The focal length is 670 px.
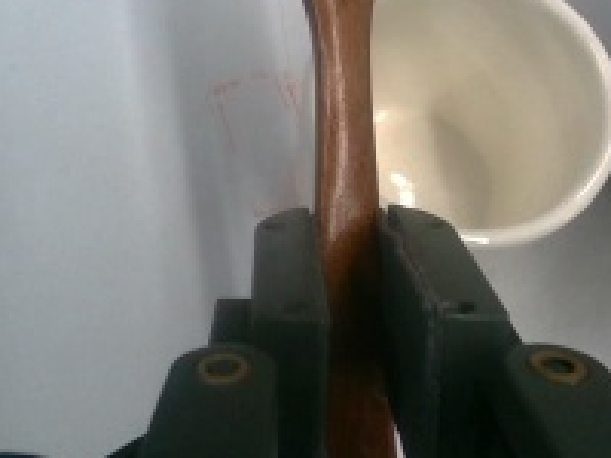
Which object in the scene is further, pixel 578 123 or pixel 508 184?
pixel 508 184

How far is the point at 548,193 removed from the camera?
14.5 cm

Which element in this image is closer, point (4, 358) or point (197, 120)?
point (4, 358)

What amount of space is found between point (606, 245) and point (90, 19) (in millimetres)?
175

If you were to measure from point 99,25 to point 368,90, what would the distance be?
0.14 m

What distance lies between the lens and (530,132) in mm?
166

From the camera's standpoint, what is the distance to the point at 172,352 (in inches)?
7.32

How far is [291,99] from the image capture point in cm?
20.8

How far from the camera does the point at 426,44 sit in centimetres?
16.2

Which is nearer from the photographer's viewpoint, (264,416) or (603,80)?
(264,416)

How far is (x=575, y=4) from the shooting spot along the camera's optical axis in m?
0.22

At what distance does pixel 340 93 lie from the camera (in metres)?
0.10

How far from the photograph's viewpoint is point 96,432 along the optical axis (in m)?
0.18

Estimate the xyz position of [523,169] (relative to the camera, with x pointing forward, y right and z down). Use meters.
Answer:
(0.170, 0.055, -0.015)

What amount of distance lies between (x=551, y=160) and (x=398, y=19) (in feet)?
0.15

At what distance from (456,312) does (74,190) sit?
0.15 metres

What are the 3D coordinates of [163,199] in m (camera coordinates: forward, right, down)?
(0.197, -0.042, -0.009)

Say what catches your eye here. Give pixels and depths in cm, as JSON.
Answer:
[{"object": "cup", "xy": [490, 90], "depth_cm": 17.2}, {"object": "handle", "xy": [346, 251], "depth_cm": 9.5}]
